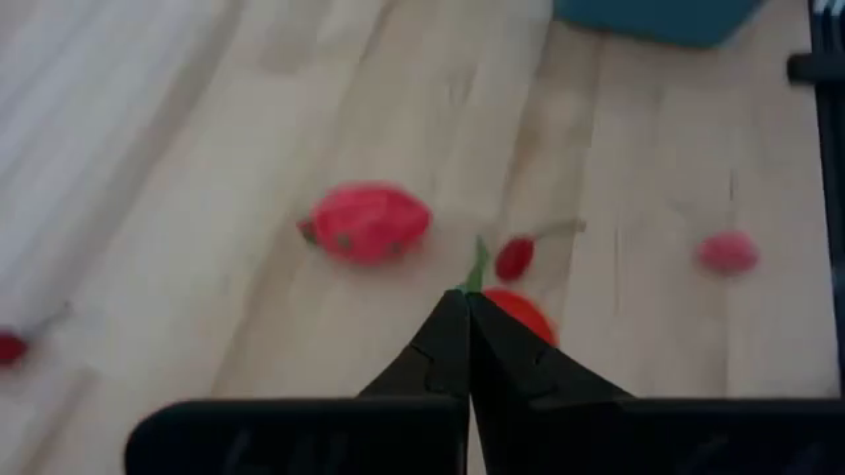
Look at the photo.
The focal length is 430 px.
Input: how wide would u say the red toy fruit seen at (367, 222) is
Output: Somewhere near 5.4 cm.
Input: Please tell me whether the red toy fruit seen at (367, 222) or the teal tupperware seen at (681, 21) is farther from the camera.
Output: The teal tupperware is farther.
